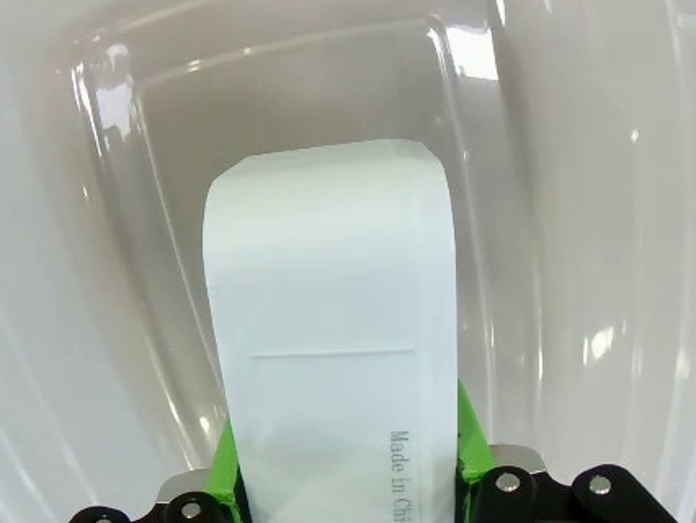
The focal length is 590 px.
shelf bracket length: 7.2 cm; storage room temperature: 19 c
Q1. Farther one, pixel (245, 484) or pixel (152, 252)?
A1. pixel (152, 252)

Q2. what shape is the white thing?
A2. a block with rounded corners

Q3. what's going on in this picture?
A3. a gripper with green and black fingers is holding a smooth white object over or inside a clear plastic container.

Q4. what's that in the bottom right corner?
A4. part of a black gripper finger

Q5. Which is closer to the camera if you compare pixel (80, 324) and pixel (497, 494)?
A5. pixel (497, 494)

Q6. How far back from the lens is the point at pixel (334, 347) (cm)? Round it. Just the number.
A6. 11

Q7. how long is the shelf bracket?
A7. the shelf bracket is 7.2 cm long.

